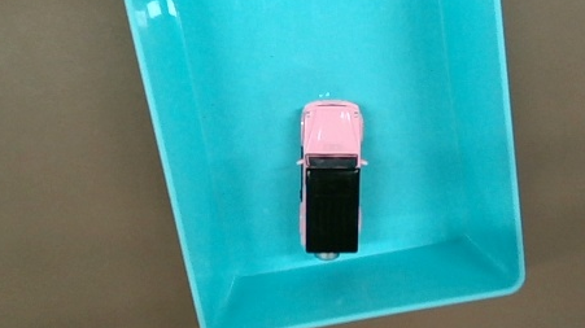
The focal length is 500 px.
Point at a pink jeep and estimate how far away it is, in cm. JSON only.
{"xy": [332, 160], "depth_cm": 40.0}
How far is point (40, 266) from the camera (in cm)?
44.7
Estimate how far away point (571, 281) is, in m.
0.473
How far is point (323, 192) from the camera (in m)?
0.392
